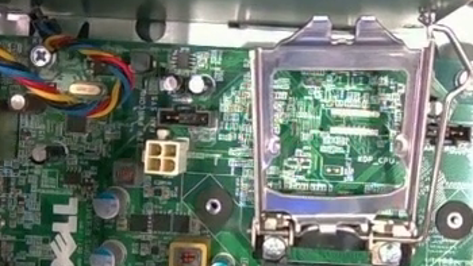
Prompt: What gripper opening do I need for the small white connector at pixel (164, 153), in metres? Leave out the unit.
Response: 0.012

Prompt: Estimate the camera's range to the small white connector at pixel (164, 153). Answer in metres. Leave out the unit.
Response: 0.155

